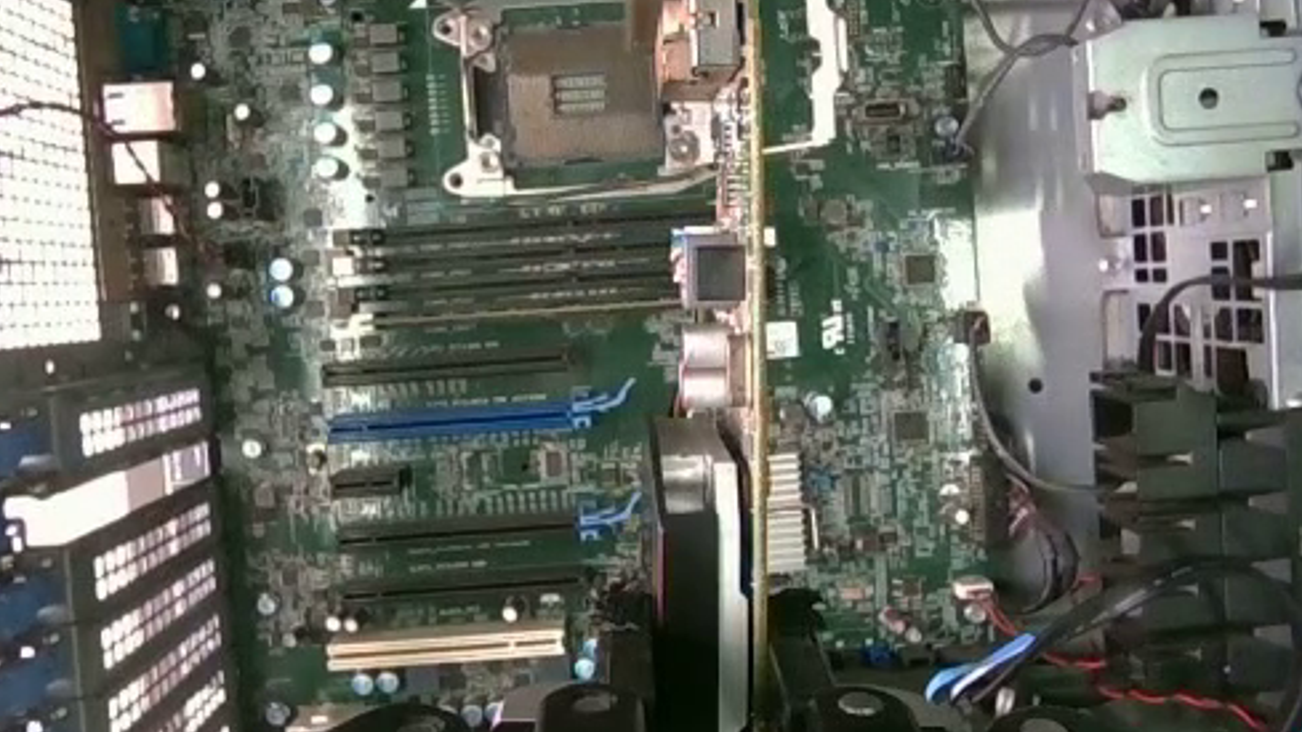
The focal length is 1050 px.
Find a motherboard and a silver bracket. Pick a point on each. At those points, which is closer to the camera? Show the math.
Motherboard: at (459, 200), depth ≈ 38.4 cm
Silver bracket: at (1194, 99), depth ≈ 31.1 cm
Comparison: 31.1 < 38.4
Closer to the camera: silver bracket
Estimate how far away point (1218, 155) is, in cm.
31.2
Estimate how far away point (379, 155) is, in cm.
38.1
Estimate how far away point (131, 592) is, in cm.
31.2
